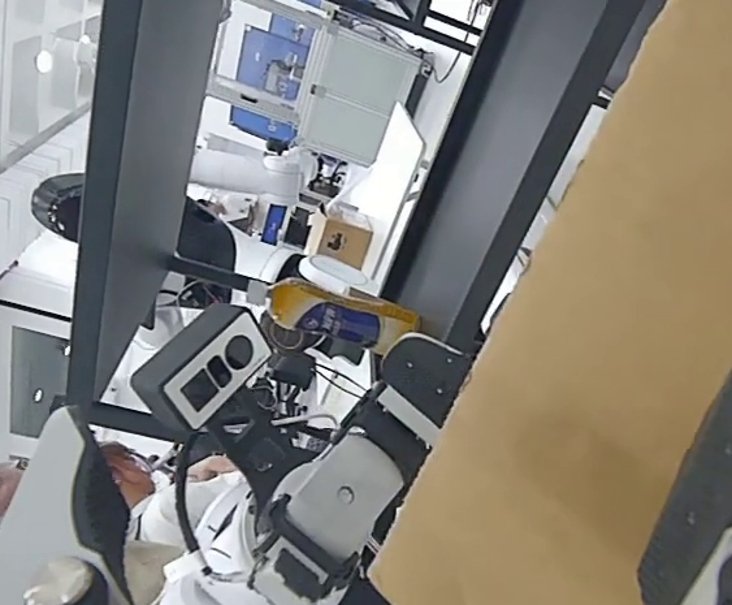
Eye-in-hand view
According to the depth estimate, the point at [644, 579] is 3 inches from the camera.
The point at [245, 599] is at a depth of 16 inches.
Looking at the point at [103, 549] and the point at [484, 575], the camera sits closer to the point at [103, 549].
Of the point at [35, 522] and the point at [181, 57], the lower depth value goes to the point at [35, 522].
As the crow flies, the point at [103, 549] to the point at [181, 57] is 22 inches.
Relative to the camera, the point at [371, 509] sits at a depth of 12 inches.
